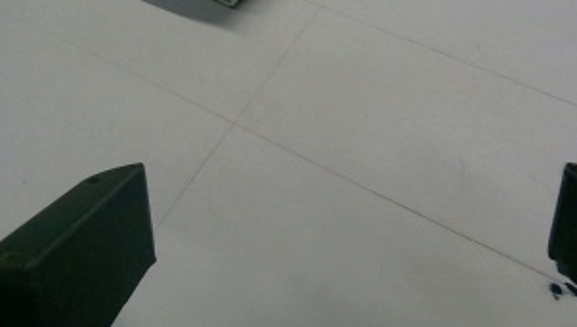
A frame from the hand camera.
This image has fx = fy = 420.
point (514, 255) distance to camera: 17.3 cm
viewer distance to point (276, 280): 17.4 cm
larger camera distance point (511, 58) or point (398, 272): Point (511, 58)
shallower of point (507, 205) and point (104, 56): Point (507, 205)
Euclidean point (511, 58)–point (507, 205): 8.8 cm
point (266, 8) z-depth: 24.3 cm
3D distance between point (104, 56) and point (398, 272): 19.2 cm
